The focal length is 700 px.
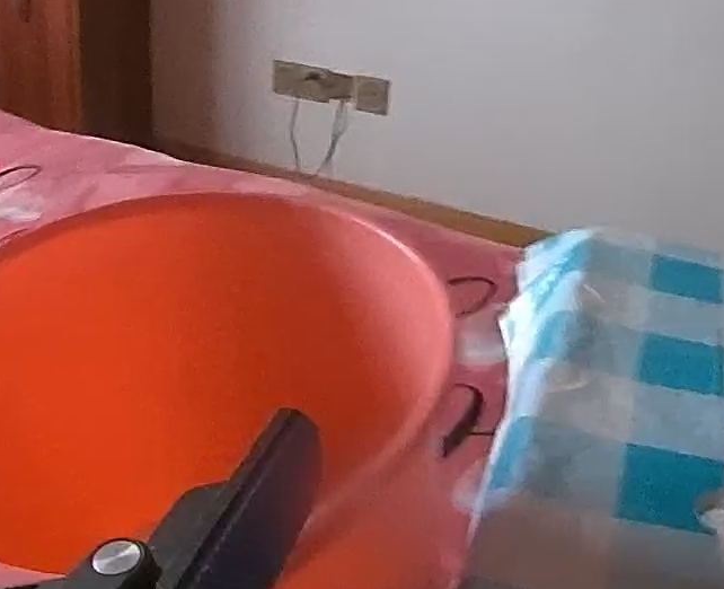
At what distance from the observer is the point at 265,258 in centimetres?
31.1

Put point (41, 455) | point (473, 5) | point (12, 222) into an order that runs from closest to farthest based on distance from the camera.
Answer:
point (41, 455) < point (12, 222) < point (473, 5)

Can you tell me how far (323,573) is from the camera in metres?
0.157

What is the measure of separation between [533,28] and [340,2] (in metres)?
0.504

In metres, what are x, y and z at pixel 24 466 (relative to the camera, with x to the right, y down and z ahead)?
(-0.149, 0.074, 0.266)

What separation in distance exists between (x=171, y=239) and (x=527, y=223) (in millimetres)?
1463

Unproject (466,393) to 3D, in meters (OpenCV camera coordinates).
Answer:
(0.081, 0.079, 0.545)

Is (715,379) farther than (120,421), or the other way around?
(715,379)

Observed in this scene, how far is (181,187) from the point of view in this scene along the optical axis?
32.53 inches

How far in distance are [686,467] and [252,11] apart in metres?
1.724

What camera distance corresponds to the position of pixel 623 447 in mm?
351

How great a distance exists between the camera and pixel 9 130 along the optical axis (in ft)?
3.261

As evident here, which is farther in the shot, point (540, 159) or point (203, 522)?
point (540, 159)

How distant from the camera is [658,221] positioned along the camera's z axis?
1.510 metres

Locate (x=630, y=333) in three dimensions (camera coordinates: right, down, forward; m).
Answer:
(0.177, 0.028, 0.435)

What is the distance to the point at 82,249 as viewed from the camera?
0.973ft

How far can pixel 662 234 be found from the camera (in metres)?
1.517

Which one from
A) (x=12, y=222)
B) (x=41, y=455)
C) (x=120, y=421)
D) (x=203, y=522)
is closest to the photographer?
(x=203, y=522)

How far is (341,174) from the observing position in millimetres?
1866

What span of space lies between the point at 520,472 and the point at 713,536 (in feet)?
0.338

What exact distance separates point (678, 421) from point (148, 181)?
2.261 feet

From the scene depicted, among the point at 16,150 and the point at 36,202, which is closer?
the point at 36,202

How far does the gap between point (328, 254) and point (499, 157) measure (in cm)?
140.7
